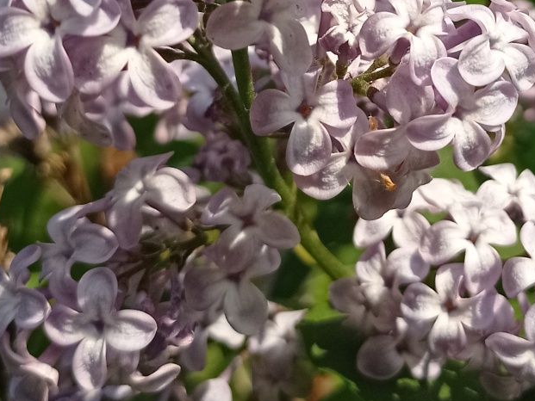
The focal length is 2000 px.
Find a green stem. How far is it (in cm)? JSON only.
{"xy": [270, 168], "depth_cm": 31.4}
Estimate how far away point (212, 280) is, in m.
0.313
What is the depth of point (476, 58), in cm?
30.0
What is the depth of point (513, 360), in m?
0.316
